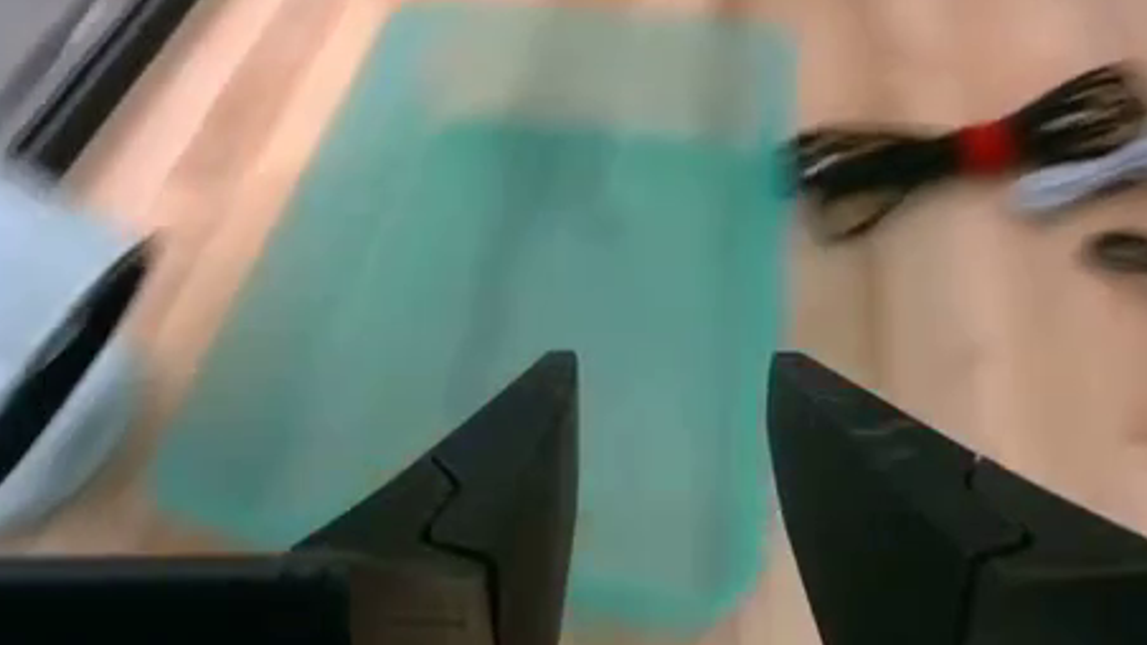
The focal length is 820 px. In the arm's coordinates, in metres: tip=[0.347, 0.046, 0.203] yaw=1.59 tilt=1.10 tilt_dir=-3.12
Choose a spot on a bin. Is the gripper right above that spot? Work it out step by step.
Bin: at (668, 465)
Going straight down, the gripper lands: below the image
Error right in the image ≈ 0.012 m
Error up in the image ≈ 0.092 m
Image right, in the arm's axes = (cos(yaw), sin(yaw)) = (cos(1.59), sin(1.59)) = (-0.019, 1.000)
Image up, in the arm's axes = (-sin(yaw), cos(yaw)) = (-1.000, -0.019)
Move = error right · image right + error up · image up = 0.012 · (-0.019, 1.000) + 0.092 · (-1.000, -0.019) = (-0.092, 0.010) m
Target = tip + move = (0.347, 0.046) + (-0.092, 0.010) = (0.255, 0.056) m
Distance to move = √((-0.092)² + 0.010²) = 0.093 m
Lined up (within 0.02 m)? 0.093 ≥ 0.02, so no
